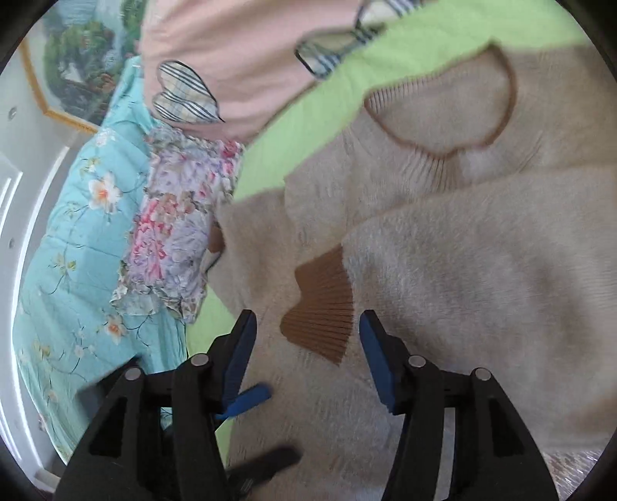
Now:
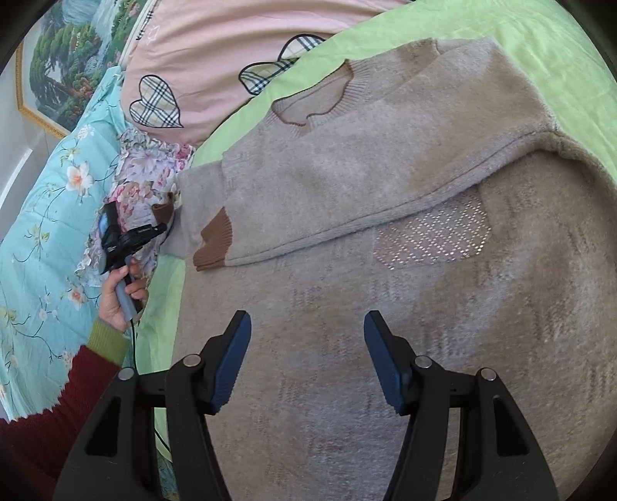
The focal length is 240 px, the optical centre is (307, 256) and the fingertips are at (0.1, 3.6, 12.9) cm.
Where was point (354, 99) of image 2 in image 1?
[535, 128]
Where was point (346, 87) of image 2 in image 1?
[514, 99]
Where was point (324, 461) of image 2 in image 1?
out of view
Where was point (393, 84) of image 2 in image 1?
[592, 121]
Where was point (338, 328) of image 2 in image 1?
out of view
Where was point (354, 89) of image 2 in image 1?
[528, 108]
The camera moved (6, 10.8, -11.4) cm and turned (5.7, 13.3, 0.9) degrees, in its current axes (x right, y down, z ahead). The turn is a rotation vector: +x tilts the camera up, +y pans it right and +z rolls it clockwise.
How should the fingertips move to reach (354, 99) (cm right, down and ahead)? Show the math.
Match in image 1: (535, 128)
Lens distortion: too large to triangulate
Depth by eye: about 22.4 cm
Right of the camera: about 5.3 cm
Down from the camera: about -17.7 cm
Offset = (right, down, depth) - fingertips = (5.3, -17.7, 22.4) - (0.1, 3.6, 12.9) = (5.2, -21.3, 9.5) cm
If I closed now, would that point be between the fingertips? no
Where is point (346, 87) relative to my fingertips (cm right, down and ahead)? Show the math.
Match in image 1: (514, 99)
Lens distortion: too large to triangulate
Depth by eye: about 23.2 cm
Right of the camera: about 4.7 cm
Down from the camera: about -20.3 cm
Offset = (right, down, depth) - fingertips = (4.7, -20.3, 23.2) - (0.1, 3.6, 12.9) = (4.6, -23.9, 10.3) cm
If I closed now, would that point be between the fingertips? no
